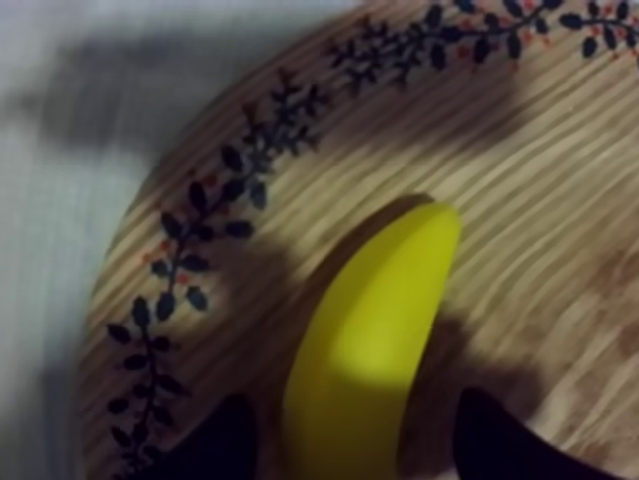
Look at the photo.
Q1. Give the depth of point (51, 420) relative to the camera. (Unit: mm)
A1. 164

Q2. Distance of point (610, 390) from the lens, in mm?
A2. 148

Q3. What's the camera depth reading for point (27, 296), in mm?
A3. 160

